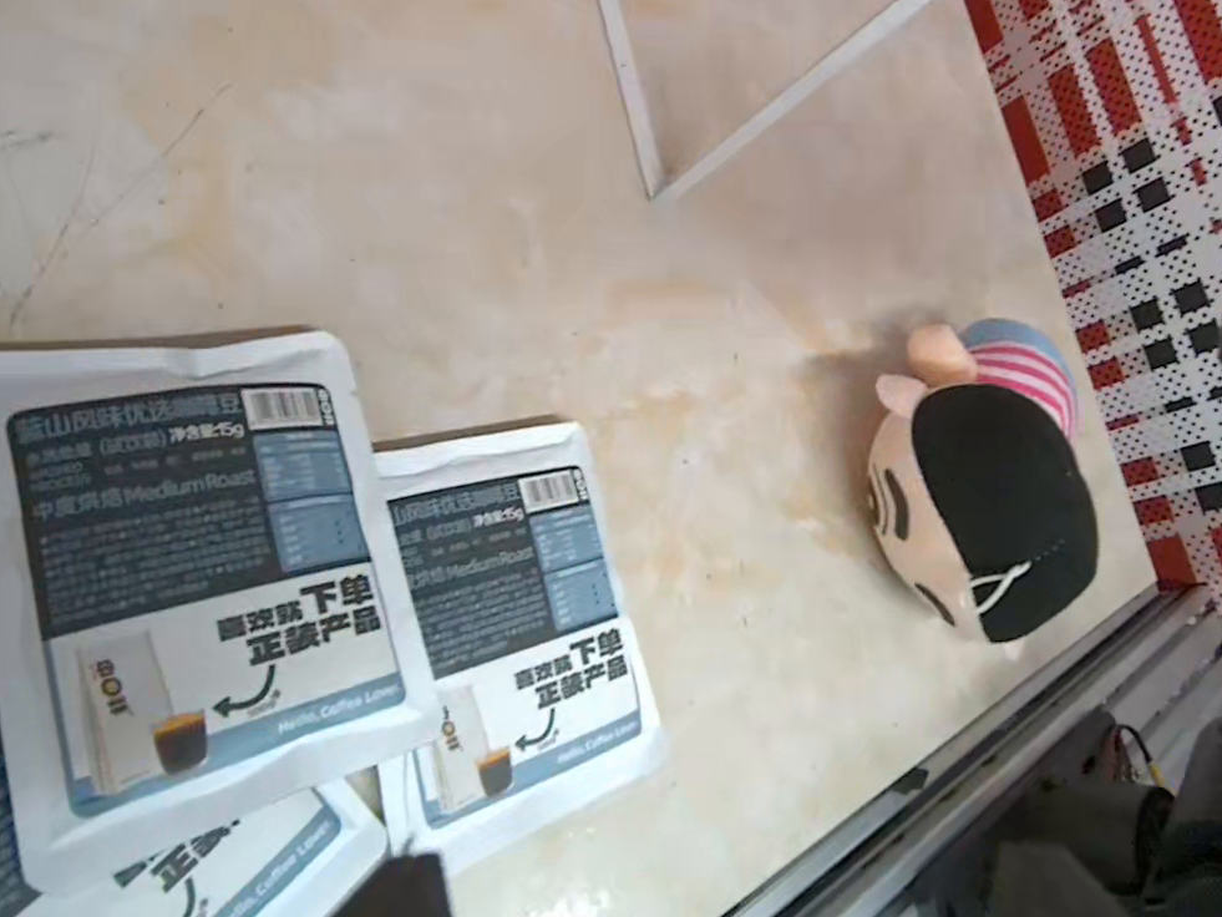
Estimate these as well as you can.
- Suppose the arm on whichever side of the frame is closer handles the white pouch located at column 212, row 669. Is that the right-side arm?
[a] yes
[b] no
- b
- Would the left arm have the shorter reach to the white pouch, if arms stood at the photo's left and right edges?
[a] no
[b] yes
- b
